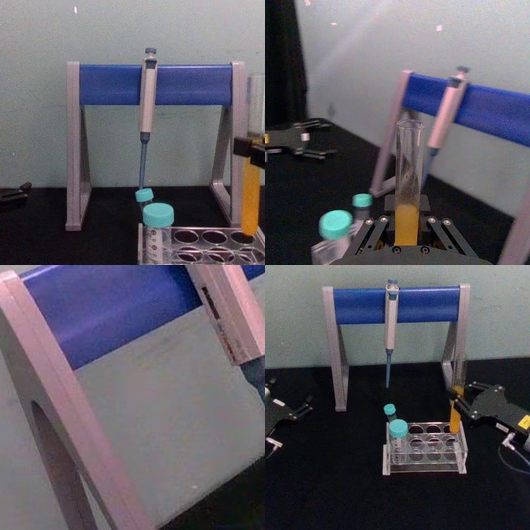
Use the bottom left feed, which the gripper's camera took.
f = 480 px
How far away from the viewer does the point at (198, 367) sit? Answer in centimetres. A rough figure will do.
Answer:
I'd estimate 45 cm.
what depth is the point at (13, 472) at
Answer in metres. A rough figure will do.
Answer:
I'd say 0.39 m.
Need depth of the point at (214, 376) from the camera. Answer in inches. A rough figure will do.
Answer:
18 in or so.
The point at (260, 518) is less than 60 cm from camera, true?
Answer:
Yes
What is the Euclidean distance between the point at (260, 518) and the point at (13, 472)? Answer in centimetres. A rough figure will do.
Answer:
About 19 cm apart.
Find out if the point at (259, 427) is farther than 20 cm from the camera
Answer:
Yes
